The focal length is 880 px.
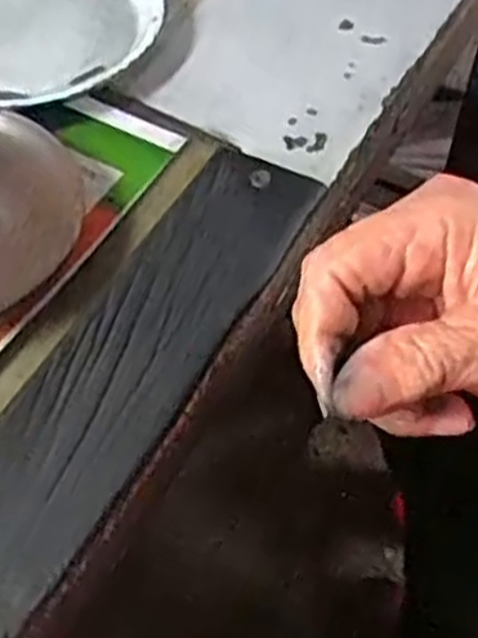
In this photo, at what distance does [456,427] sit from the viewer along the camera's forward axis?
0.910 ft

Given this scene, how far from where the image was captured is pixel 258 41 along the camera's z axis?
17.11 inches

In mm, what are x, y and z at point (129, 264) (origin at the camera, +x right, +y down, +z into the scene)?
(-41, -20, 335)

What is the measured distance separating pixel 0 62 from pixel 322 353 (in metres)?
0.246

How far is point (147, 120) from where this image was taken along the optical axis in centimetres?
38.8

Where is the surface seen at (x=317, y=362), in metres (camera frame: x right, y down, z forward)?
(0.022, 0.013, 0.252)

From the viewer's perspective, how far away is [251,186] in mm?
358

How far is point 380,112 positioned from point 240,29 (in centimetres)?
8.7

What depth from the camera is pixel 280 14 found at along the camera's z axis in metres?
0.447

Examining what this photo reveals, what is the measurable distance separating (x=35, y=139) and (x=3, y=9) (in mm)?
113

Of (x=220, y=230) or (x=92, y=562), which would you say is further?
(x=220, y=230)

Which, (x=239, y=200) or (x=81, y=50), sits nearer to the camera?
(x=239, y=200)

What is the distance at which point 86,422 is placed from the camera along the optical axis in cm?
29.4

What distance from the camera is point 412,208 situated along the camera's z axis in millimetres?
259

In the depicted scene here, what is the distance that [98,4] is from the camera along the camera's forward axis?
0.447m

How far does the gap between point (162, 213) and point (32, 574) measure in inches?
6.02

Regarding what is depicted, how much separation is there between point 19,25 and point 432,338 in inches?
11.11

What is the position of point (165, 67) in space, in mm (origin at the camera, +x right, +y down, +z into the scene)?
(-34, -114, 414)

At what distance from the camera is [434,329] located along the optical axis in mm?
251

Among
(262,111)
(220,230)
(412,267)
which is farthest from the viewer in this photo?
(262,111)

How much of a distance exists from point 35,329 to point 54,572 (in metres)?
0.092

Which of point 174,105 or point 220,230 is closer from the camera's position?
point 220,230

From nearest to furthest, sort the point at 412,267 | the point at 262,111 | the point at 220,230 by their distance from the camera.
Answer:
the point at 412,267
the point at 220,230
the point at 262,111
